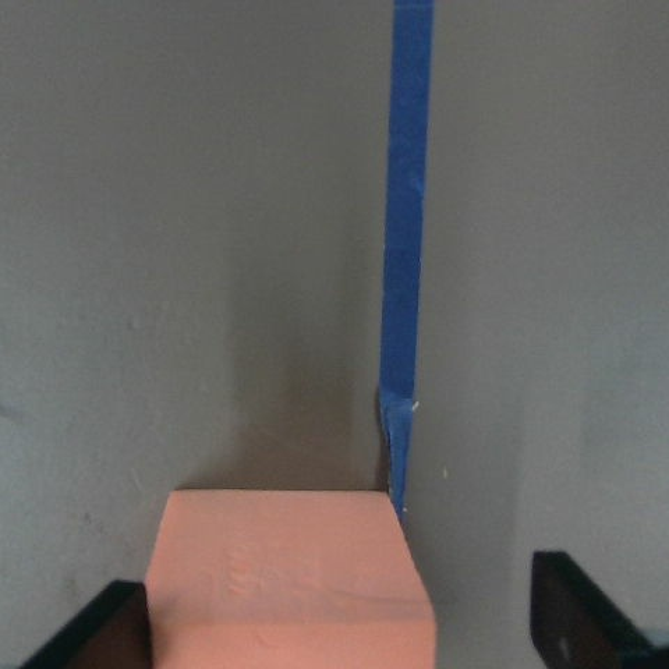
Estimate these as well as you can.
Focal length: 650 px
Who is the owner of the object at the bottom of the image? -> The owner cannot be determined from the photo.
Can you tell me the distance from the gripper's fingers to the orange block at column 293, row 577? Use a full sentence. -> The gap from the gripper tips to the orange block at column 293, row 577 is around 2.5 cm.
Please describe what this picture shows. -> The picture shows a salmon-orange block on a grey surface with a strip of blue tape running up from it, and dark gripper fingers visible at the lower edges.
